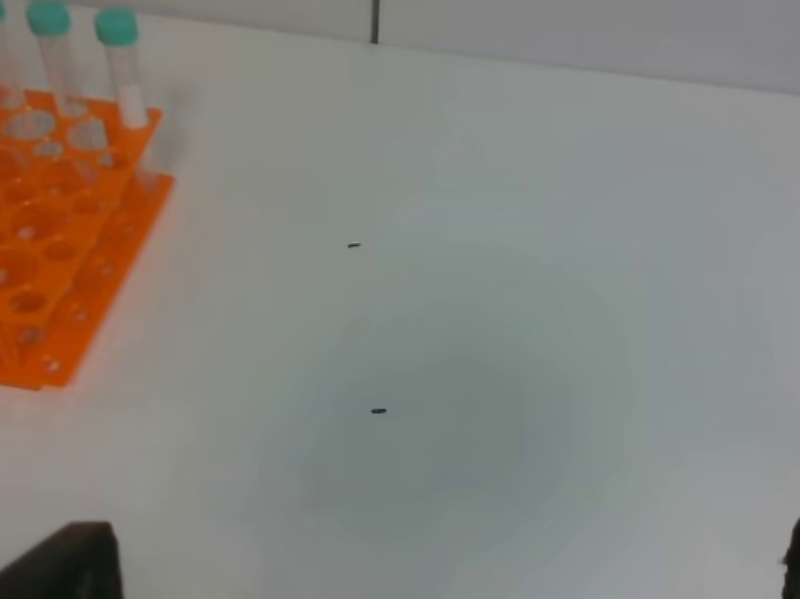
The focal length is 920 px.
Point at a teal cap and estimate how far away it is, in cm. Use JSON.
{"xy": [116, 28], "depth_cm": 46.7}
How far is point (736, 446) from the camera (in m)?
0.471
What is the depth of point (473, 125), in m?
0.640
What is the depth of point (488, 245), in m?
0.560
